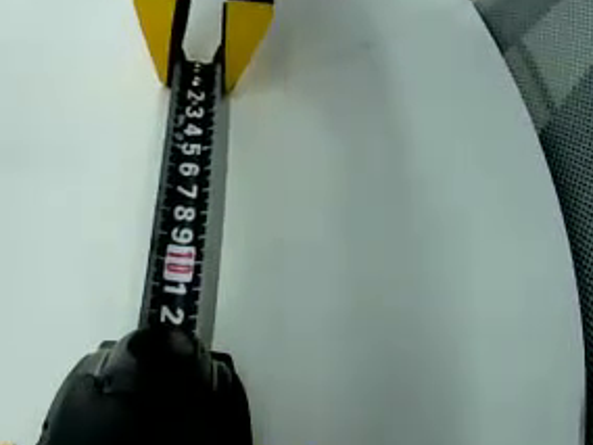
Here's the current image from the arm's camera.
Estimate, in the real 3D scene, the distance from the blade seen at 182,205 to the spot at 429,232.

11.8 cm

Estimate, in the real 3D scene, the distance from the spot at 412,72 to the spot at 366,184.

9.9 cm

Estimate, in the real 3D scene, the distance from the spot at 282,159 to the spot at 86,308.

11.0 cm

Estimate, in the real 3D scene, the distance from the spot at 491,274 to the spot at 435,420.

7.8 cm

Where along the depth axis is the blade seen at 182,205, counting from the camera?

17.5 cm

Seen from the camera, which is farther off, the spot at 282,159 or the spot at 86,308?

the spot at 282,159

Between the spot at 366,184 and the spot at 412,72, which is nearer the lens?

the spot at 366,184

